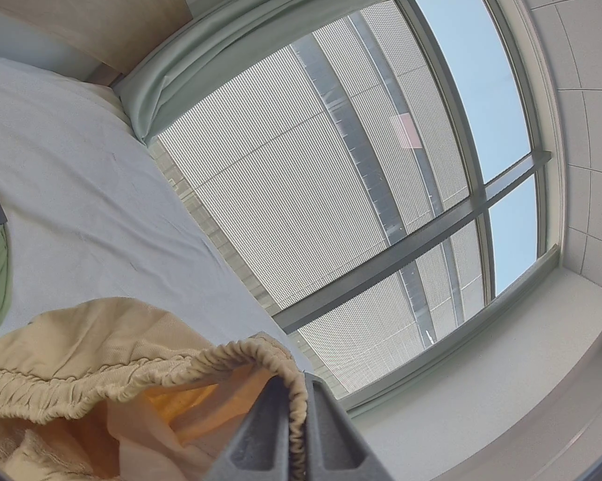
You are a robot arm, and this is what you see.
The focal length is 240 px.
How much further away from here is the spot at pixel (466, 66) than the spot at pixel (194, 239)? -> It's 25 centimetres deeper.
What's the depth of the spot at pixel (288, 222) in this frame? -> I'd say 132 centimetres.
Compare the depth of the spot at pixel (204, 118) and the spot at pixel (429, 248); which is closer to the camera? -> Should be the spot at pixel (204, 118).
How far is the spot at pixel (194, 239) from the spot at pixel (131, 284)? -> It's about 50 centimetres.
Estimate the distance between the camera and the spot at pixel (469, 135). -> The spot at pixel (469, 135) sits about 133 centimetres away.
